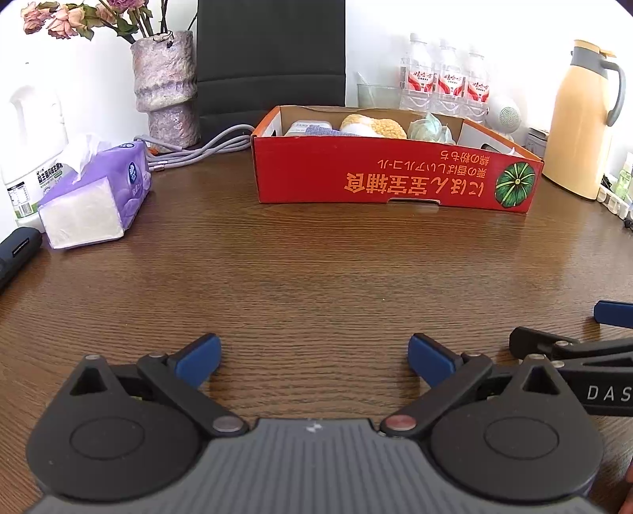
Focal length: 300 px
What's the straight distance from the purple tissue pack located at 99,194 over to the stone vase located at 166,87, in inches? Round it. approx 13 in
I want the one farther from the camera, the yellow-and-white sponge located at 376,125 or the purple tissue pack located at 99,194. The farther one is the yellow-and-white sponge.
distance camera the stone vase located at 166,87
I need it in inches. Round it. Depth: 16 in.
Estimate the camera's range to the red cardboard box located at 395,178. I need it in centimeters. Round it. Roughly 27 cm.
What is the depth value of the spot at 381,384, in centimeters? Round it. I'd estimate 14 cm.
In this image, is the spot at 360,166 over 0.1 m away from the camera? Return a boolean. true
